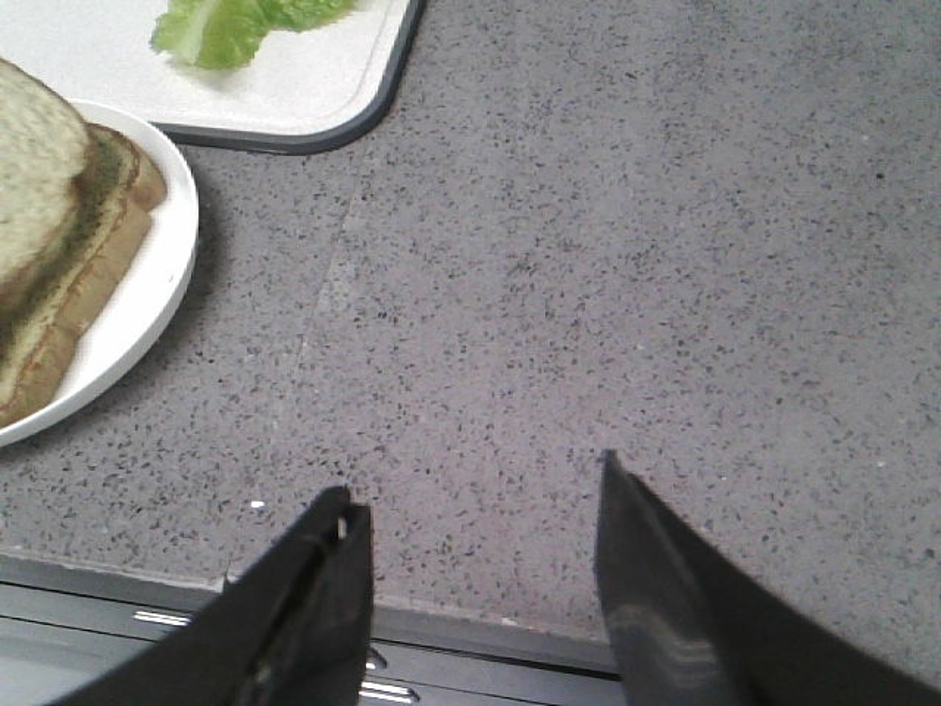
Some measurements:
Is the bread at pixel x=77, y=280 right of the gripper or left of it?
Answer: Left!
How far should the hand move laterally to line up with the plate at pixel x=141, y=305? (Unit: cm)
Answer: From here, 13.6 cm to the left.
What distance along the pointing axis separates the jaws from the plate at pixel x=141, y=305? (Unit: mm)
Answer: About 184 mm.
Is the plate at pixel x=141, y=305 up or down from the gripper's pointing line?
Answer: To aim directly at the plate at pixel x=141, y=305, the end effector must shift, in its own frame, down.
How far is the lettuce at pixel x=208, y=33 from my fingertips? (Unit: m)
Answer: Approximately 0.324 m.
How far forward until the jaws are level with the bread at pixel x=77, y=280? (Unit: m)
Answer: Something like 0.177 m.
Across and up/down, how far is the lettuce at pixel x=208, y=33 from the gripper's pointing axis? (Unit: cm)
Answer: Shift 13.0 cm to the left and 8.4 cm up.
